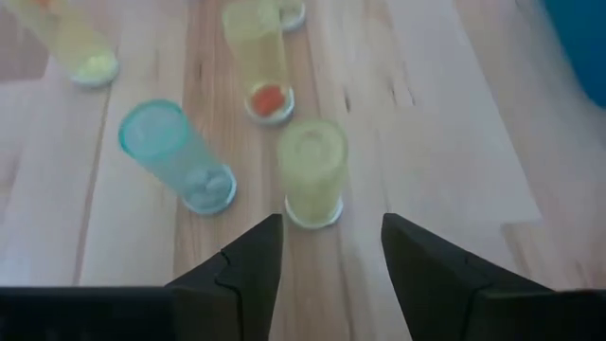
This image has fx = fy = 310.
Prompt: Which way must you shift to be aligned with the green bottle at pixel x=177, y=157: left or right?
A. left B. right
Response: A. left

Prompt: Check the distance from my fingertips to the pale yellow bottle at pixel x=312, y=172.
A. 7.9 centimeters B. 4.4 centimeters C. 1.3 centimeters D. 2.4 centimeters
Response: D. 2.4 centimeters

